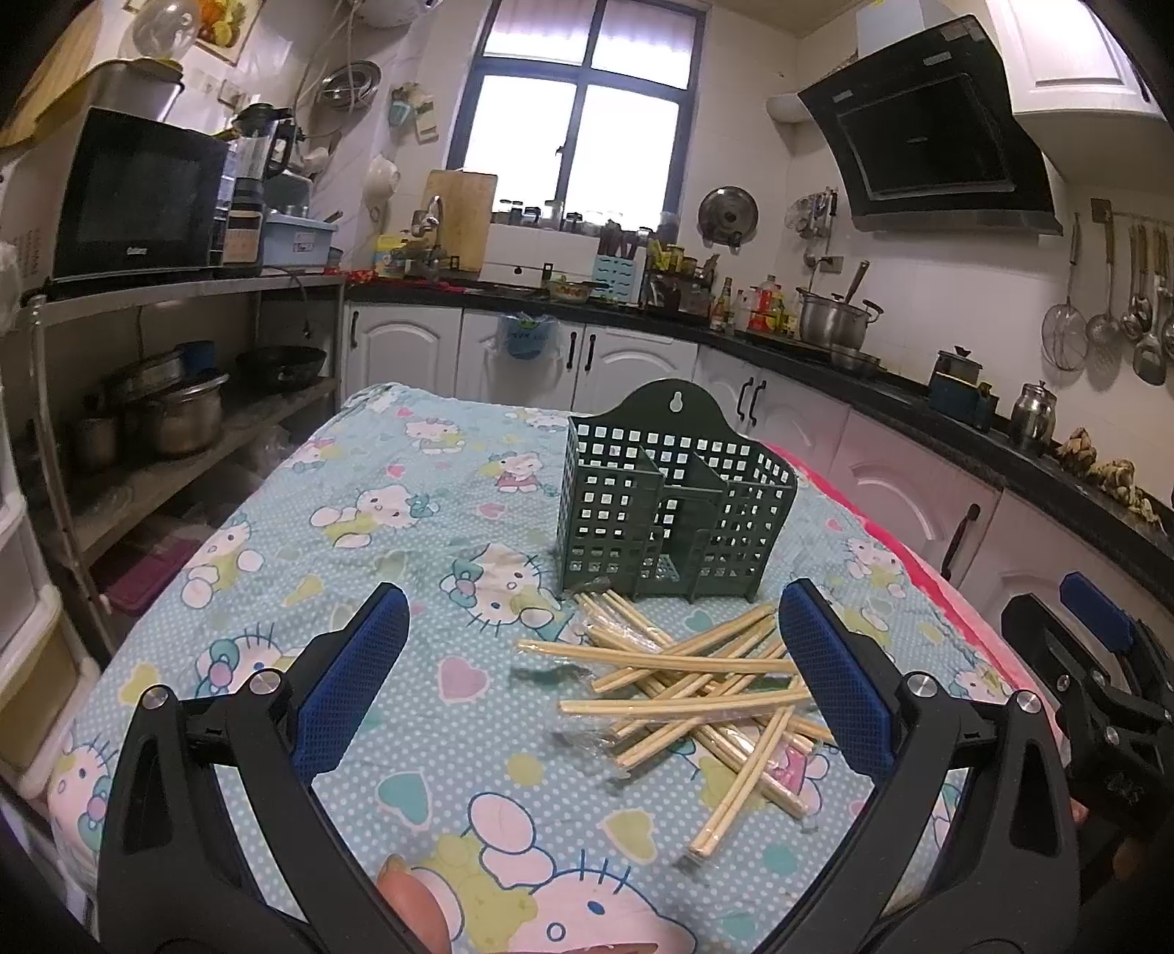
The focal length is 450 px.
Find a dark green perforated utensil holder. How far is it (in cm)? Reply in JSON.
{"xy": [674, 505], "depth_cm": 33.0}
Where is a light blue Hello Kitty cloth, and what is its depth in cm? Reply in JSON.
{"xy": [430, 494], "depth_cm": 44.0}
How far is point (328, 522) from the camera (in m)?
0.35
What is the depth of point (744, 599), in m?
0.36
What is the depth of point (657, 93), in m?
1.66
